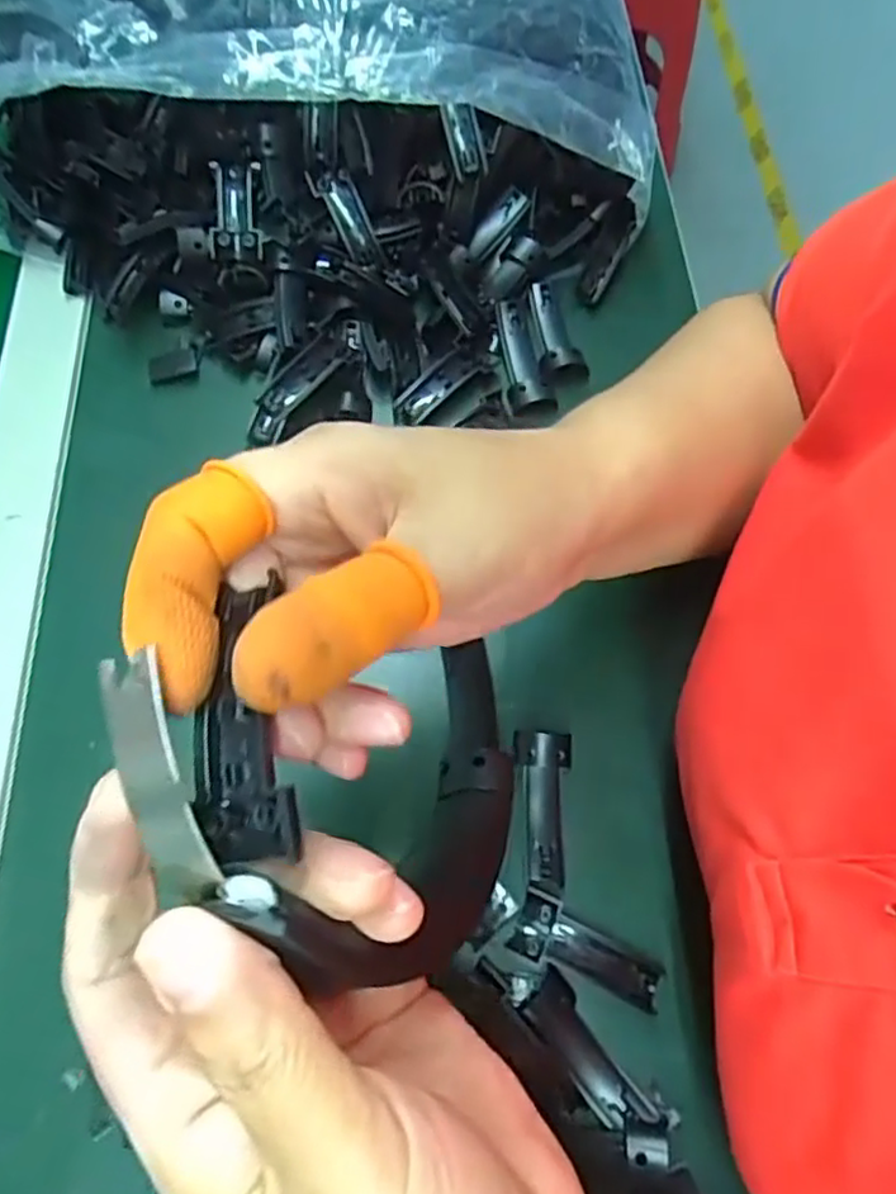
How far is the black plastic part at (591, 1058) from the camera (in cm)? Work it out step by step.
Endpoints: (535, 990), (669, 1165)
Actual size ≈ 8.2 cm
Size in pixels = √((669 − 535)² + (1165 − 990)²) = 220 px
Focal length ≈ 780 px
Distance from the camera = focal length × actual size / size in pixels = 780 × 8.2 / 220 = 29.1 cm
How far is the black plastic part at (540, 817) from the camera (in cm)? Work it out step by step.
Endpoints: (543, 729), (543, 901)
Actual size ≈ 7.2 cm
Size in pixels = 901 − 729 = 172 px
Distance from the camera = focal length × actual size / size in pixels = 780 × 7.2 / 172 = 32.7 cm
